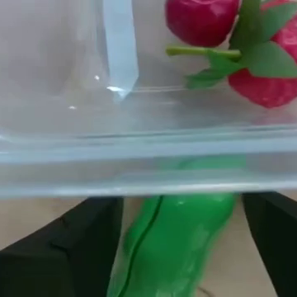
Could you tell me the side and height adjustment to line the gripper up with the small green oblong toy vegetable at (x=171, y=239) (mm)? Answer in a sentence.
The offset is 9 millimetres left and 11 millimetres down.

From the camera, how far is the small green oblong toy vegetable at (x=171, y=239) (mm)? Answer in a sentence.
I'd say 100 millimetres.

